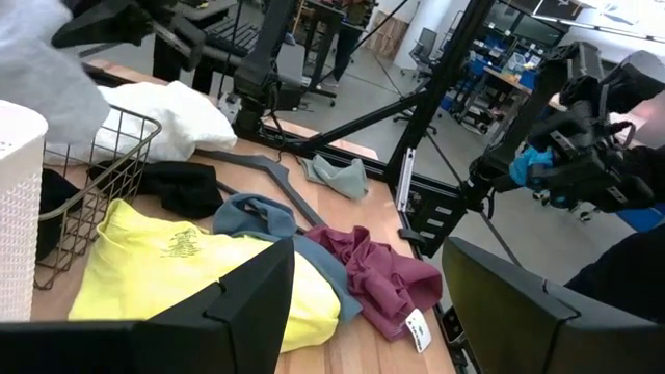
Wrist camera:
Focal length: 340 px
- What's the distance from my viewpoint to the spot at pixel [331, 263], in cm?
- ~46.1 centimetres
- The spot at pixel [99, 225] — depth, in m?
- ~0.375 metres
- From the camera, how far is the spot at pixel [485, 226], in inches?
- ~121.0 inches
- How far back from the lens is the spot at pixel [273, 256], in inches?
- ~3.5 inches
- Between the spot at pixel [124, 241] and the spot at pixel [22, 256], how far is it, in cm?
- ~15.3 centimetres
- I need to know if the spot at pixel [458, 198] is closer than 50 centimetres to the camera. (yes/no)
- No
